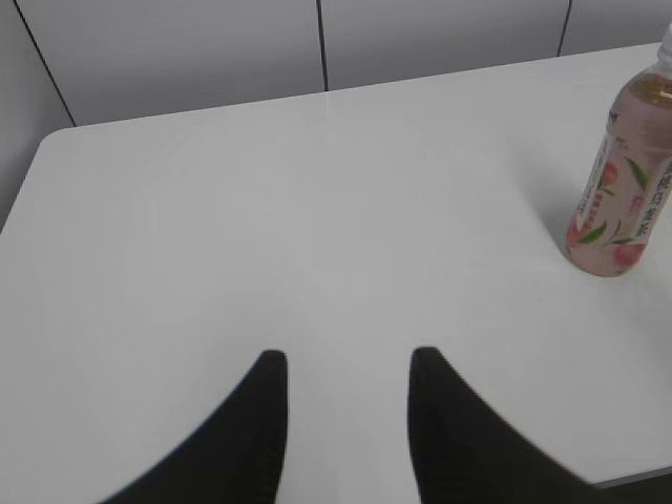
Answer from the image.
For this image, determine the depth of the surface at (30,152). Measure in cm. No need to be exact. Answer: Around 69 cm.
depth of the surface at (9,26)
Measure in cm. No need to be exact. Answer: Around 67 cm.
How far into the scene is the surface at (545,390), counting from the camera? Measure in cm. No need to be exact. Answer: Around 39 cm.
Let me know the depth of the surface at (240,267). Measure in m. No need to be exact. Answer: Around 0.50 m.
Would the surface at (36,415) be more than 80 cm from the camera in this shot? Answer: Nope.
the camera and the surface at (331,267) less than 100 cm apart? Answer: Yep.
